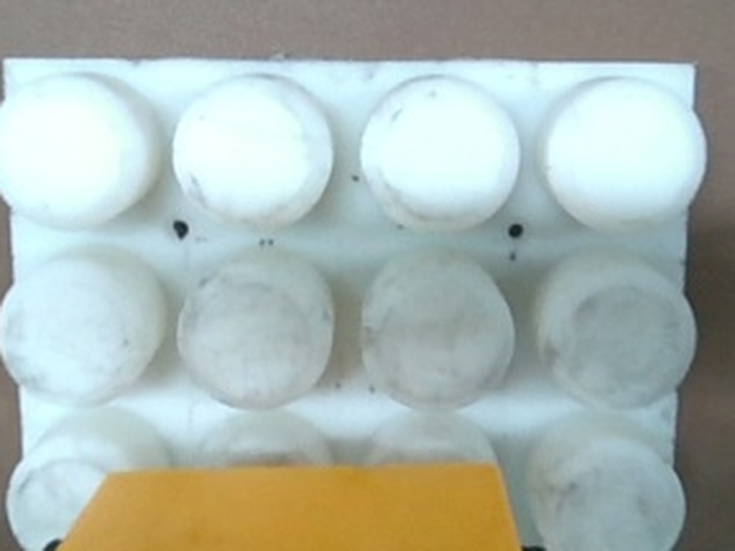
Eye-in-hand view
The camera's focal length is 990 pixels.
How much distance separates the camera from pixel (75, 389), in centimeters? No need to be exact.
About 17 centimeters from the camera.

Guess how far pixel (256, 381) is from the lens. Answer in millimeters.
It's about 174 millimeters away.

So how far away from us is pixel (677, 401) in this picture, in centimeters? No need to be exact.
Approximately 20 centimeters.

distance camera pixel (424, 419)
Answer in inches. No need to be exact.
7 inches.

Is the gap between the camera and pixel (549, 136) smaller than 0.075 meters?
No.

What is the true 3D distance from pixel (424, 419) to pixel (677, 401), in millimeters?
Estimated: 53 millimeters.

